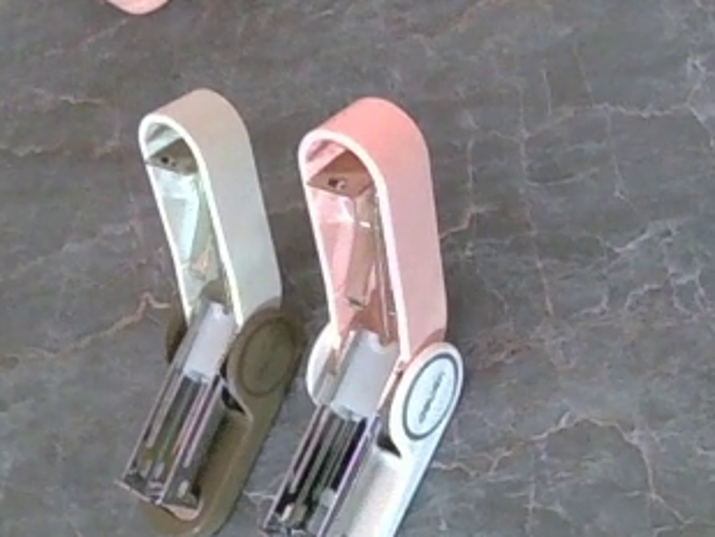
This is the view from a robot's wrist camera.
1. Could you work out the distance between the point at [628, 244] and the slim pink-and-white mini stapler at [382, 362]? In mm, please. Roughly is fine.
About 63 mm
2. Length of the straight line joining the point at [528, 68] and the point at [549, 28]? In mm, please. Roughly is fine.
About 12 mm
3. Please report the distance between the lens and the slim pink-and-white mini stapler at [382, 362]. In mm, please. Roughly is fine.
About 205 mm
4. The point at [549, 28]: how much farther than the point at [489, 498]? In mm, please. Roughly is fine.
About 38 mm
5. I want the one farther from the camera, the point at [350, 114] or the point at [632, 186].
The point at [632, 186]
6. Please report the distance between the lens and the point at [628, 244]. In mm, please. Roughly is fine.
About 210 mm
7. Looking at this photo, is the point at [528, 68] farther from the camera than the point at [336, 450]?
Yes
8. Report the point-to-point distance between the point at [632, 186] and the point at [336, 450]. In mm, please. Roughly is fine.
About 93 mm
